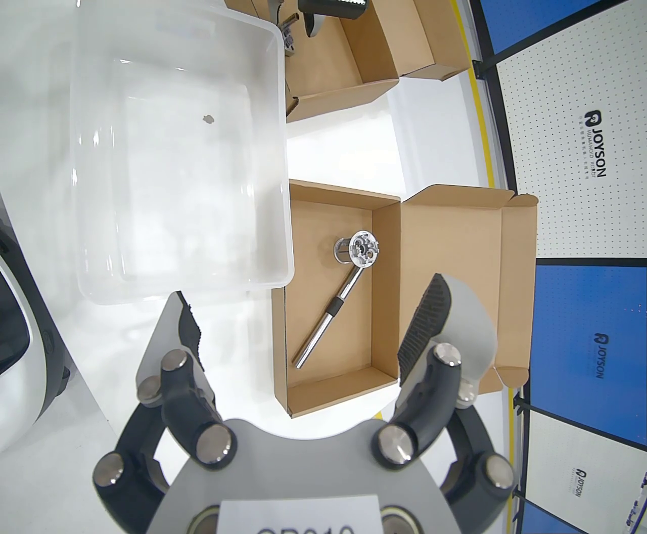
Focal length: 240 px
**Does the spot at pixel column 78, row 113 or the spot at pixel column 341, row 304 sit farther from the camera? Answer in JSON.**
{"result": "spot at pixel column 341, row 304"}

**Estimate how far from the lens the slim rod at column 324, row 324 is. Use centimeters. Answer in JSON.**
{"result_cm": 40.3}

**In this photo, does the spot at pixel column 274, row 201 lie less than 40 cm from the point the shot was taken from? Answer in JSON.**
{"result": true}

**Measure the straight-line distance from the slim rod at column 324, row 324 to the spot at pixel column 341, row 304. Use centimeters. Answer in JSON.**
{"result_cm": 4.3}

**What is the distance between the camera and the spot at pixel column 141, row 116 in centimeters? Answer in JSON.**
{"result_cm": 28.2}

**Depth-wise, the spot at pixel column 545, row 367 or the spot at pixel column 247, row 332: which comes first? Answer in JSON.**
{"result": "spot at pixel column 247, row 332"}

